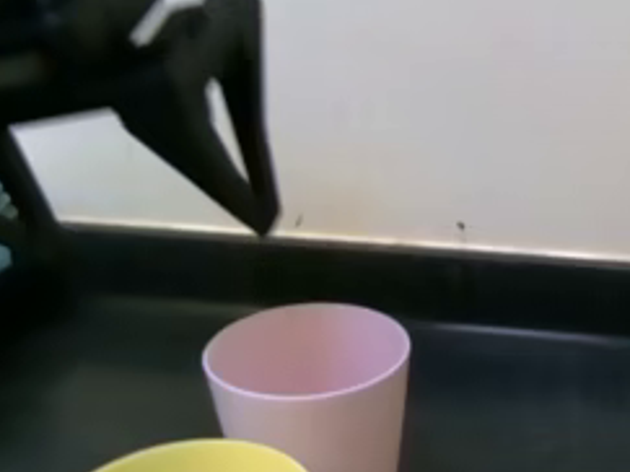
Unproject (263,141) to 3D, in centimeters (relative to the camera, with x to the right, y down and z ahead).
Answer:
(-1.6, -3.2, 30.5)

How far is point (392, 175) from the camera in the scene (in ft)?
1.598

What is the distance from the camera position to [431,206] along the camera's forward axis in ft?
1.592

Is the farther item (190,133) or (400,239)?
(400,239)

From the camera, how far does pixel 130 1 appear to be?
0.267 metres

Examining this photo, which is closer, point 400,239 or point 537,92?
point 537,92

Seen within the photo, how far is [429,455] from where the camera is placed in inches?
14.84

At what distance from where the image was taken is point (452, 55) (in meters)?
0.454

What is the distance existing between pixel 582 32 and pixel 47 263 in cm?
33.7

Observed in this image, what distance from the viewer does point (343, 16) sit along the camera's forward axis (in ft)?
1.532

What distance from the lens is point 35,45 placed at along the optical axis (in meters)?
0.252

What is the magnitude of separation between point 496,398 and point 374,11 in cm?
21.1

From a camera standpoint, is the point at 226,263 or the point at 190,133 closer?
the point at 190,133

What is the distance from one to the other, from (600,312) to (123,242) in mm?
285

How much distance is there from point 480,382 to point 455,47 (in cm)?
17.6

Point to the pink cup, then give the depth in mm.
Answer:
[307,424], 288 mm

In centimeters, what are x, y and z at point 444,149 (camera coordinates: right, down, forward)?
(7.3, -4.8, 47.2)

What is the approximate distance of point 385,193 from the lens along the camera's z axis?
49.2 centimetres
